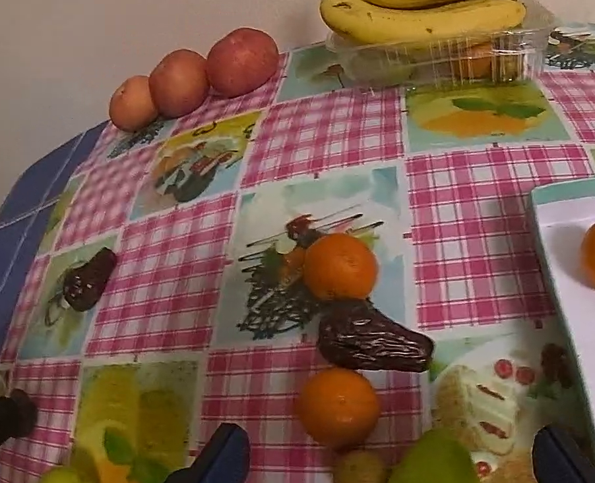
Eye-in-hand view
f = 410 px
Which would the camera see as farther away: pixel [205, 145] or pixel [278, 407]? Looks like pixel [205, 145].
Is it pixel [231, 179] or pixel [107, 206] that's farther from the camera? Pixel [107, 206] is further away.
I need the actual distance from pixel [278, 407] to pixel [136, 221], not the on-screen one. I'd say 9.1 inches.
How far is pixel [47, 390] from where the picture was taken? I'd say 11.0 inches.
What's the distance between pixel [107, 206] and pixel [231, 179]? About 6.2 inches apart.
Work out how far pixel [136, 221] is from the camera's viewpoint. It's 13.8 inches away.
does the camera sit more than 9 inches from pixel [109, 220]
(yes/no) yes
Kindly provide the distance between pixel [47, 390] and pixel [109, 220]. They're about 6.6 inches apart.
